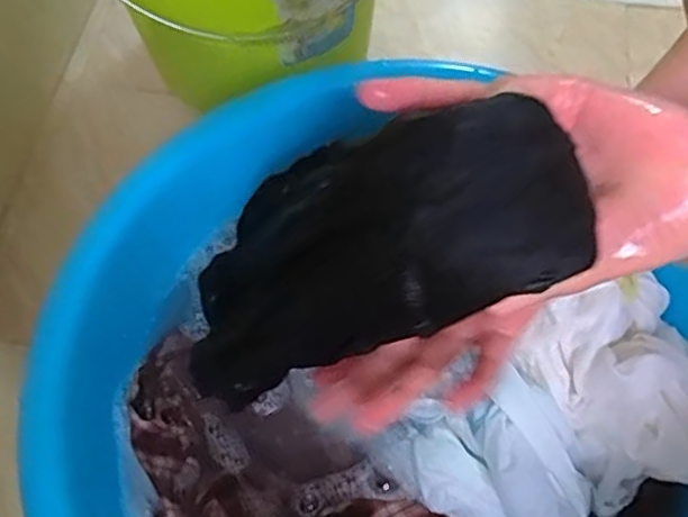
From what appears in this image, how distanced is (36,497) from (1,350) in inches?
10.29

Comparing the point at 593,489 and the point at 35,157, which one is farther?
the point at 35,157

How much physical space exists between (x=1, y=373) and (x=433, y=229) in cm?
51.6

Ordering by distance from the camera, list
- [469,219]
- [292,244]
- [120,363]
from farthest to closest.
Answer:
[120,363]
[292,244]
[469,219]

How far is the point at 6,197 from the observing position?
2.308ft

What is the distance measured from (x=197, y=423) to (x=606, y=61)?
22.30 inches

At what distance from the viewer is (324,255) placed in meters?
0.32

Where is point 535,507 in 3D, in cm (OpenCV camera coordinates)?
(12.4, 16.1, 45.9)

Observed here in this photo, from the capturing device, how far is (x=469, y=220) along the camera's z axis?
27.1cm

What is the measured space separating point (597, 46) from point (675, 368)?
44.7 cm

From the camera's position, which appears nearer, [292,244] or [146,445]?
[292,244]

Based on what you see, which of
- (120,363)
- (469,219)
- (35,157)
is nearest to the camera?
(469,219)

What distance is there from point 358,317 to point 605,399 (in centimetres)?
24.4

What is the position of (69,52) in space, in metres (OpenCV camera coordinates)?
(-0.303, -0.228, 0.784)

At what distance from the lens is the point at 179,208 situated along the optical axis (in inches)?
21.52

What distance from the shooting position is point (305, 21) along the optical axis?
616 mm

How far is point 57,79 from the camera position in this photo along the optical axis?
0.77 meters

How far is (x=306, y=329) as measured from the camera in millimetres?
343

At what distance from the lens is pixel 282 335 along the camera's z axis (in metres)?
0.35

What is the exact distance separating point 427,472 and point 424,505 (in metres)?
0.02

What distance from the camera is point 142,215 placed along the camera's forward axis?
1.707 ft

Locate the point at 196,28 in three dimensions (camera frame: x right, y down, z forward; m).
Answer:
(-0.121, -0.189, 0.584)

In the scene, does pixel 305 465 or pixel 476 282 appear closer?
pixel 476 282
